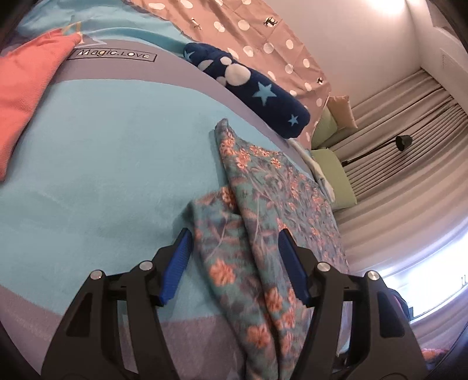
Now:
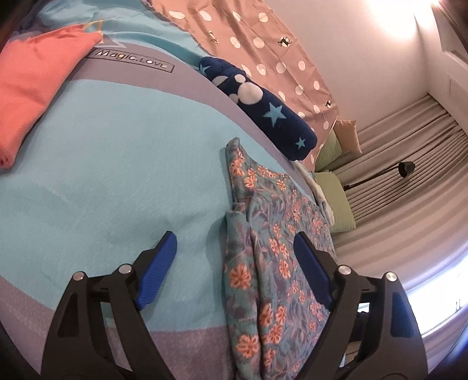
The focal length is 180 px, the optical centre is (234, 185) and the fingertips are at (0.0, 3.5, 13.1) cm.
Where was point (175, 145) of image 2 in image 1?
[162, 132]
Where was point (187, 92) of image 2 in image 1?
[172, 79]
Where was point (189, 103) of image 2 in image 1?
[175, 89]
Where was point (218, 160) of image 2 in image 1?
[207, 143]
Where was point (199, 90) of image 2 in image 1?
[184, 76]
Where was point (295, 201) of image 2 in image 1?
[292, 178]
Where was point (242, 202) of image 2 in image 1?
[235, 183]
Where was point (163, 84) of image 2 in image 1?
[147, 74]
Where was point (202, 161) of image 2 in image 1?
[191, 144]
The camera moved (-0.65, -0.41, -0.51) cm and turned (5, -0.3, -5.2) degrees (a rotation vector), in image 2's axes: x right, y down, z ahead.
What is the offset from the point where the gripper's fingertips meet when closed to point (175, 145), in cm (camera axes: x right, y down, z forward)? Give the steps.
Same point in image 1: (162, 132)
Lens distortion: small
With the camera's turn undone = (162, 132) rotated by (-5, 0.3, 5.2) degrees = (169, 143)
Disparity in x = 169 - 175 = -6 px, too small to triangulate
Depth ~ 16.5 cm
Right of the camera ~ -5.7 cm
Down from the camera ~ -3.8 cm
Offset = (right, down, depth) - fingertips = (-5.7, -3.8, 16.5) - (0.0, 3.5, 13.1) = (-5.7, -7.3, 3.4) cm
Is that point where the fingertips would close? no
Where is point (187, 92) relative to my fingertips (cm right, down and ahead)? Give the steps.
Same point in image 1: (172, 79)
Lens distortion: too large to triangulate
Depth ~ 23.1 cm
Right of the camera ~ -6.9 cm
Down from the camera ~ -13.6 cm
Offset = (right, down, depth) - fingertips = (-6.9, -13.6, 23.1) - (0.0, 3.5, 13.1) = (-6.9, -17.1, 10.0) cm
Is that point where the fingertips would close? no
